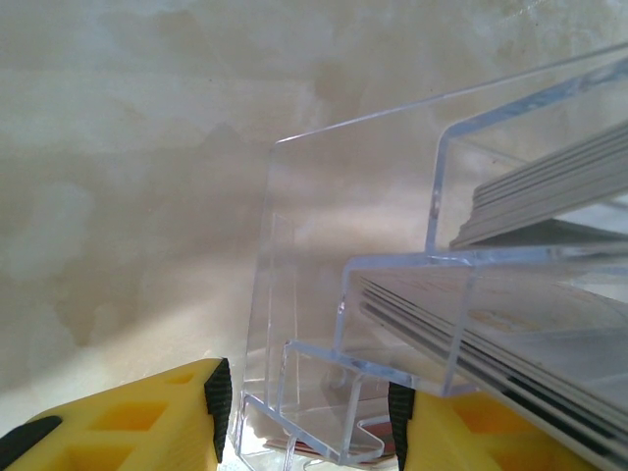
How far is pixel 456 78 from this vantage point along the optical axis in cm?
15.9

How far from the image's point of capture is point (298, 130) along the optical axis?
4.91 inches

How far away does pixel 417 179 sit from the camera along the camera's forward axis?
153 mm

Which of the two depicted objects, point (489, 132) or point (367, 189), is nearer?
point (367, 189)

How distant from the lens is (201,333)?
0.377ft

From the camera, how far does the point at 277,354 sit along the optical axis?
128 millimetres

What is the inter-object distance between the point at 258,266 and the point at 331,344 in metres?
0.040

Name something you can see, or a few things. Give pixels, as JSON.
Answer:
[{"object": "clear stand", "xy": [294, 245]}]

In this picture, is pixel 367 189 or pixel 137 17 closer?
pixel 137 17

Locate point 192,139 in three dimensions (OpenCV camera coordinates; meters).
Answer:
(-0.032, -0.028, 0.108)

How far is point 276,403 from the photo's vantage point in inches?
5.02

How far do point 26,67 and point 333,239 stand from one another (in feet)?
0.316

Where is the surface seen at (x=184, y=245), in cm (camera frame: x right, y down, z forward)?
(-3.5, 0.2, 11.0)

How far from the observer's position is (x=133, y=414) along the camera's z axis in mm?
72

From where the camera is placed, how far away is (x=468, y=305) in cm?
6.2

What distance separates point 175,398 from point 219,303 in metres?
0.047

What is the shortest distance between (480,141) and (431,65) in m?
0.043

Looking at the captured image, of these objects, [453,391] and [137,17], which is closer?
[453,391]
